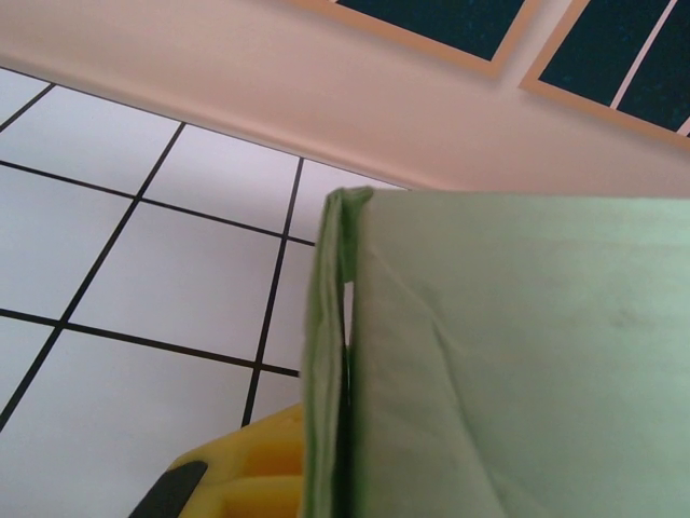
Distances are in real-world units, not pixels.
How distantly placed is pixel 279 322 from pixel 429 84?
0.233 metres

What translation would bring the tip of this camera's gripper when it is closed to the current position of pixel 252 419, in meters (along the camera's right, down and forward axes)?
(-0.046, 0.044, 0.116)

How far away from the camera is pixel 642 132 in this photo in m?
0.368

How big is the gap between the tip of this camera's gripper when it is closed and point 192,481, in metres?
0.041

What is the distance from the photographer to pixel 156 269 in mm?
249

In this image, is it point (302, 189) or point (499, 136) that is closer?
point (302, 189)

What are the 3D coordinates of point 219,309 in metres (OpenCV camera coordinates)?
(-0.071, 0.027, 0.245)

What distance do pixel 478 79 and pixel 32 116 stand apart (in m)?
0.336

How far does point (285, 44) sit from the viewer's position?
33.4 cm

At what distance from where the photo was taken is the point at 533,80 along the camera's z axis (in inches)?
13.51

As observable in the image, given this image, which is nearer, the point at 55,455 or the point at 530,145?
the point at 55,455

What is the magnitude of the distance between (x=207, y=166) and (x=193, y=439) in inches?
7.89

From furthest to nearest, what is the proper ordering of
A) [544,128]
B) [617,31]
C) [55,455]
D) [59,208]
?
[544,128] → [617,31] → [59,208] → [55,455]

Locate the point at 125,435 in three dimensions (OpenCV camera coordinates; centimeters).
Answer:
(-9.7, 7.7, 18.8)

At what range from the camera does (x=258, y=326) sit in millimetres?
245

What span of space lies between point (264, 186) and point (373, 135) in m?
0.119

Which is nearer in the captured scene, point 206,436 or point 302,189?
point 206,436

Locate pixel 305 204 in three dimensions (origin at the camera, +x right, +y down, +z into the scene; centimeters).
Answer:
(-2.9, -4.3, 32.7)

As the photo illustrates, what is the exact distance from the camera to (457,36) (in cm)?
32.3

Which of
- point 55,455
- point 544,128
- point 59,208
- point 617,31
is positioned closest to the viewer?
point 55,455

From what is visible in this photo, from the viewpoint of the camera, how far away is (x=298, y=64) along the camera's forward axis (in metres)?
0.344

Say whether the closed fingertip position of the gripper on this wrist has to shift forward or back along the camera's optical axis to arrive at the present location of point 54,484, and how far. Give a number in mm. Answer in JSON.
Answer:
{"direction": "forward", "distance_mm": 76}

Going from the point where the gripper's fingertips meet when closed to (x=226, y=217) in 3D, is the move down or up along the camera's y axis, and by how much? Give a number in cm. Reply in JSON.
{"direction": "up", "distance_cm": 6.4}

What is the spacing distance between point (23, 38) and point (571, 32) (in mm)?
431

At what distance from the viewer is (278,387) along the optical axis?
22.5cm

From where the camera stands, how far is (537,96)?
1.155ft

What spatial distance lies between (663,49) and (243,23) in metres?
0.321
